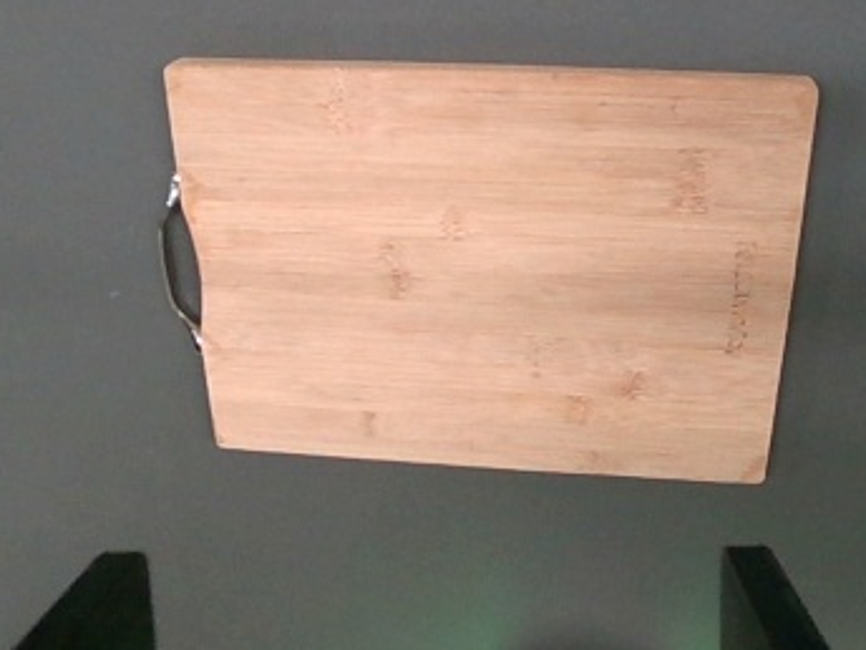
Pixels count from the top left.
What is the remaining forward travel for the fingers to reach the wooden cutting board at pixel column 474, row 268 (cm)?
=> About 36.7 centimetres along the axis.
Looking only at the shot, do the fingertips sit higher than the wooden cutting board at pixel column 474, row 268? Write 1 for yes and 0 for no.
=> 0.
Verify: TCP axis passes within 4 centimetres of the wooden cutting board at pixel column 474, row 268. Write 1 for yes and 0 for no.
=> 1
